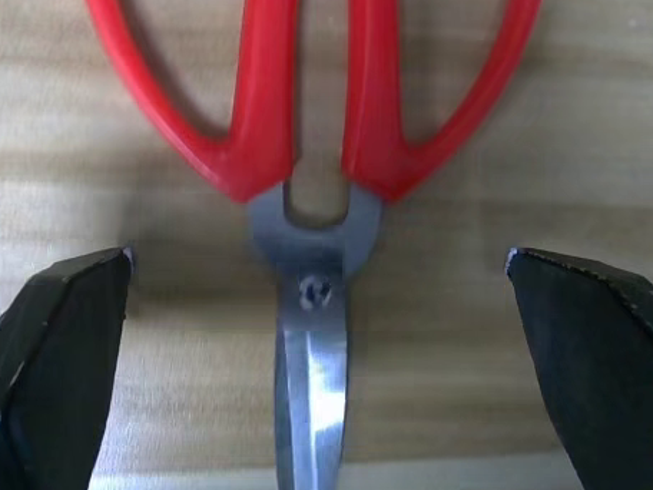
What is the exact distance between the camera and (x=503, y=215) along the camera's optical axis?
0.12 metres

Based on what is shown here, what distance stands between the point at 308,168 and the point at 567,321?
0.174 ft

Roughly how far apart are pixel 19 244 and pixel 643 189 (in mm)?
135

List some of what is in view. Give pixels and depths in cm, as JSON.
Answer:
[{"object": "red scissors", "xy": [271, 88], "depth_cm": 10.5}]

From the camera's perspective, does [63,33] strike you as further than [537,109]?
No

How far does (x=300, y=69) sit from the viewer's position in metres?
0.11

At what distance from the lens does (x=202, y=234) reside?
0.11m

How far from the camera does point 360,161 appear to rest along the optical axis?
110 mm

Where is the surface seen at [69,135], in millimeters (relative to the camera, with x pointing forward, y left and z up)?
(103, 49, 21)

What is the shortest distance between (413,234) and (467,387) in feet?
0.12

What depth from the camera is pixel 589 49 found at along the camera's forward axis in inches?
4.95

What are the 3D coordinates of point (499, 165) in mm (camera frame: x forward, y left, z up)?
(123, -36, 17)

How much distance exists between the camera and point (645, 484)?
75 millimetres

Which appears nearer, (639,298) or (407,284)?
(639,298)

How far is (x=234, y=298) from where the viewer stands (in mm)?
113

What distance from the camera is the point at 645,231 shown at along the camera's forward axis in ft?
0.45

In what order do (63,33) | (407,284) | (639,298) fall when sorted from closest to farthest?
1. (639,298)
2. (63,33)
3. (407,284)

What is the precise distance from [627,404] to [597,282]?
0.054ft
